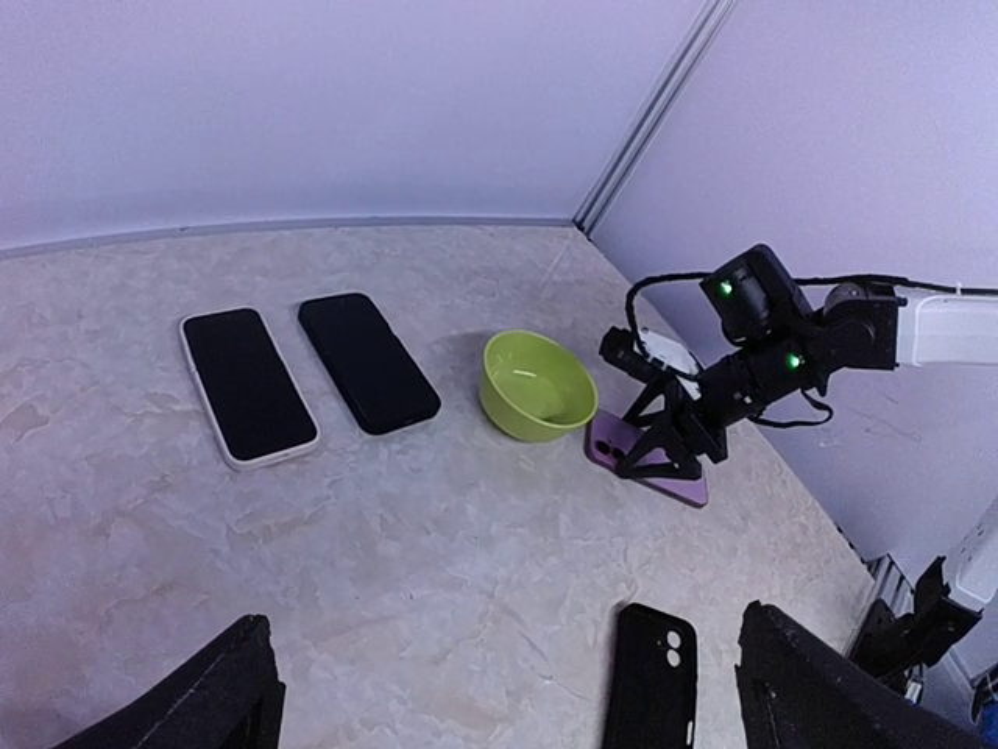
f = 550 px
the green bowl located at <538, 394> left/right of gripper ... right
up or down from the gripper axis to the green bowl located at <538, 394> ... down
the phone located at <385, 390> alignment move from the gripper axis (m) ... 0.094 left, 0.122 down
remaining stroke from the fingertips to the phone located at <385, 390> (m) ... 0.336
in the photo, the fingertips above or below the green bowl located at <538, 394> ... below
